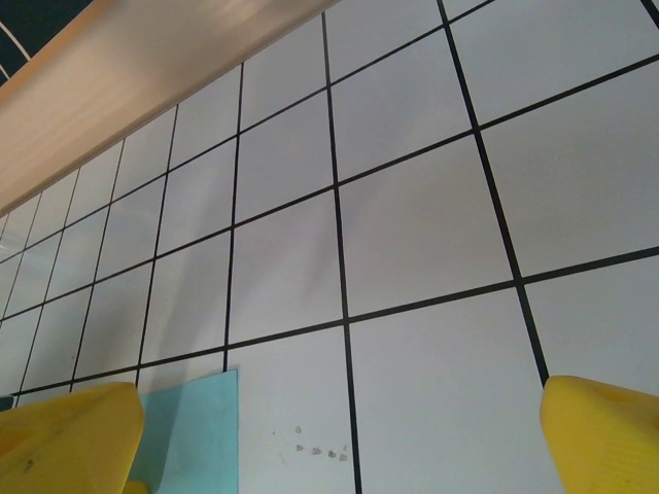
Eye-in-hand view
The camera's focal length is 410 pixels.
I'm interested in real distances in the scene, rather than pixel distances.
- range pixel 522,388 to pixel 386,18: 0.294 m
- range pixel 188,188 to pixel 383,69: 0.212 m
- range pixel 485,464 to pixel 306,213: 0.191 m
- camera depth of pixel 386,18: 0.329 m
